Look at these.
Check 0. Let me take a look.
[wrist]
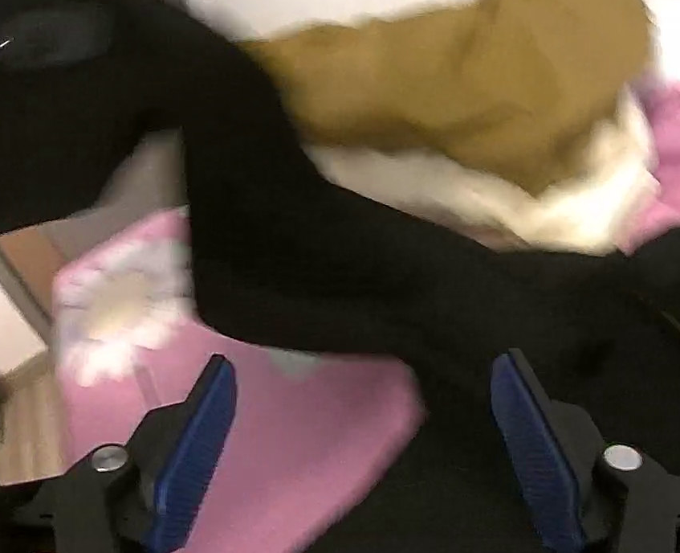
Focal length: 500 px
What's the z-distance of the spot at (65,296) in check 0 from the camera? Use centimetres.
Its depth is about 45.4 centimeters.
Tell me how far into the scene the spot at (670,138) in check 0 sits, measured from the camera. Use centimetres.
Approximately 35.1 centimeters.
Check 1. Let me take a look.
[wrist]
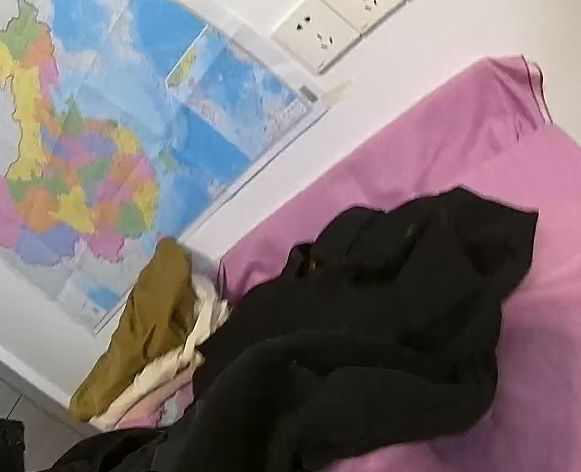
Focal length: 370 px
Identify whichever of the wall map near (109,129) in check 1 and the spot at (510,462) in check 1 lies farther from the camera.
The wall map near (109,129) in check 1 is the more distant one.
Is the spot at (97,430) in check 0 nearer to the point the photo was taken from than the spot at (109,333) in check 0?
yes
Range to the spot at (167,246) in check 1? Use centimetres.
The spot at (167,246) in check 1 sits about 69.9 centimeters away.
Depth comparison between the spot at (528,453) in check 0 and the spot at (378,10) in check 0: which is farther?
The spot at (378,10) in check 0 is farther.
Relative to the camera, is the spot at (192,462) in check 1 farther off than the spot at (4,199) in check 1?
no
